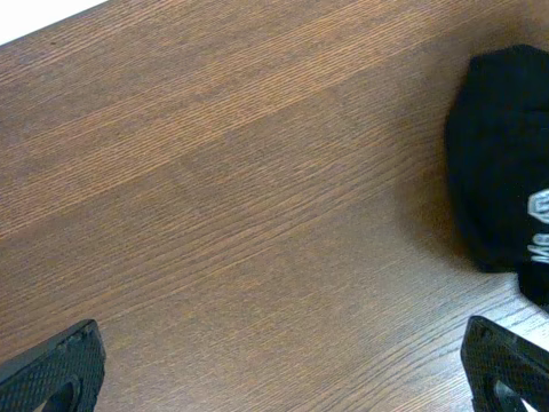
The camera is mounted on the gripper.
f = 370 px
How far does the arm still need to advance before the fingertips are even with the black cloth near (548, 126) (centimetres)? Answer in JSON.
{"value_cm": 20.6}
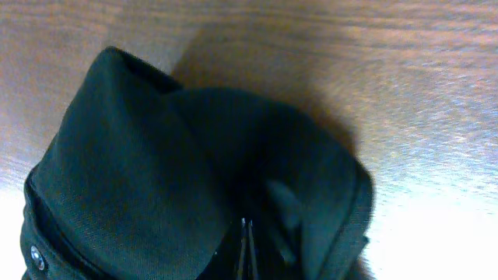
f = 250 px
How far does the arm still need to advance before the fingertips are even with the black cloth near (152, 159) (centimetres)? Answer in JSON.
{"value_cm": 2.5}
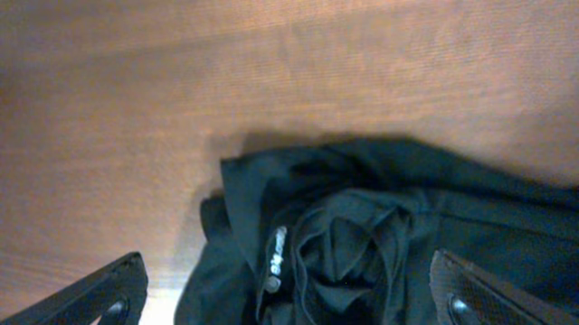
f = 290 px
How far does the arm still need to advance before the fingertips are even with the black cloth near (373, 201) (centimetres)? Answer in JSON.
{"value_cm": 13.4}
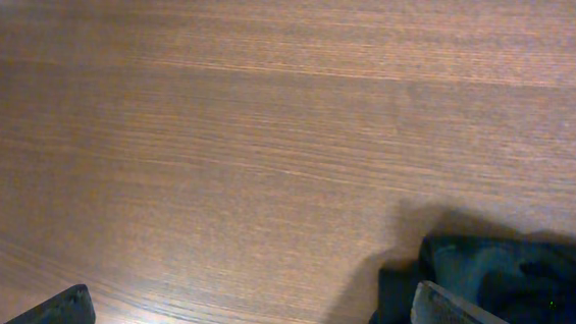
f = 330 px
How far does the arm still need to advance before the fingertips are even with the black cloth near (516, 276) (centimetres)? Answer in JSON.
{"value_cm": 14.6}
